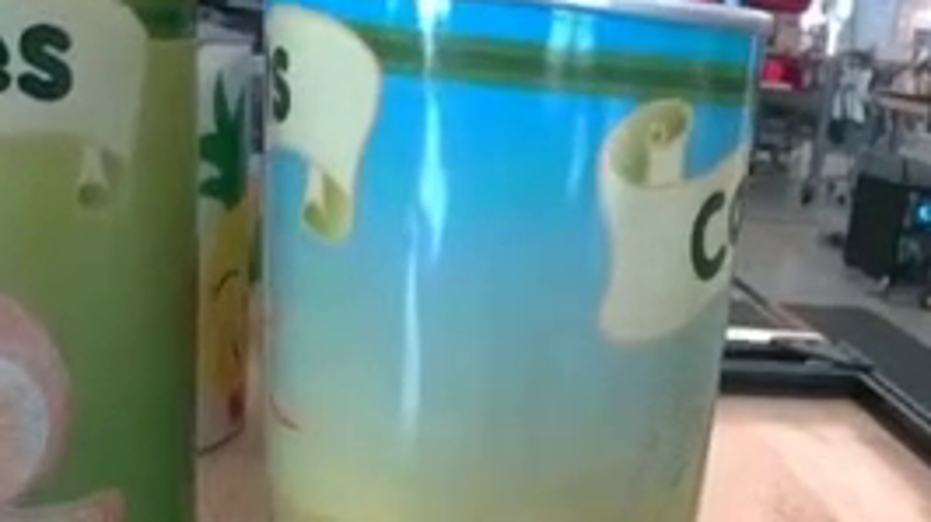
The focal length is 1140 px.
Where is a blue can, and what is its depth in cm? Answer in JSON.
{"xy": [495, 313], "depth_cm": 15.9}
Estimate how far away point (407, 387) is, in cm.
16.4
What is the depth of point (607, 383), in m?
0.167
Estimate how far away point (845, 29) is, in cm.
538.2
